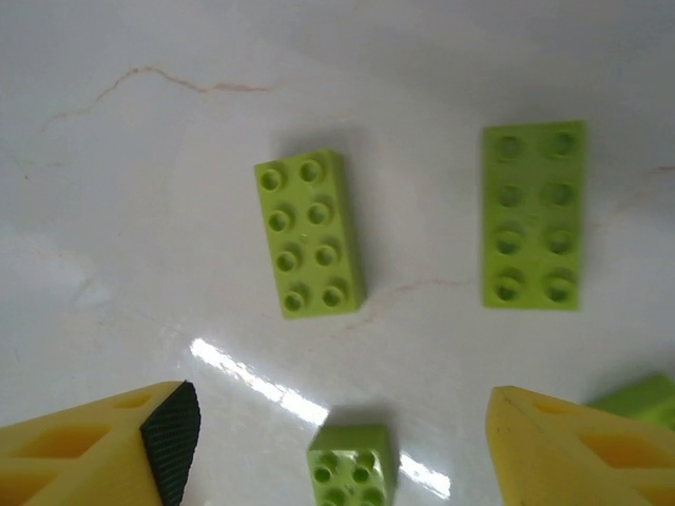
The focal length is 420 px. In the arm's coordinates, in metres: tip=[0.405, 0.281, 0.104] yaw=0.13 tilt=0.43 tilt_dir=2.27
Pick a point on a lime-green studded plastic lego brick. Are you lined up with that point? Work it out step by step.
Lime-green studded plastic lego brick: pixel (533, 162)
Where the gripper would land: (389, 312)
Gap right in the image ≈ 0.050 m
Gap up in the image ≈ 0.059 m
Image right, in the arm's axes = (cos(yaw), sin(yaw)) = (cos(0.13), sin(0.13)) = (0.992, 0.130)
Image up, in the arm's axes = (-sin(yaw), cos(yaw)) = (-0.130, 0.992)
Move = gap right × image right + gap up × image up = 0.050 × (0.992, 0.130) + 0.059 × (-0.130, 0.992) = (0.042, 0.065) m
Target = tip + move = (0.405, 0.281) + (0.042, 0.065) = (0.447, 0.346) m
Length of the move = √(0.042² + 0.065²) = 0.077 m
Lined up (within 0.02 m)? 0.077 ≥ 0.02, so no
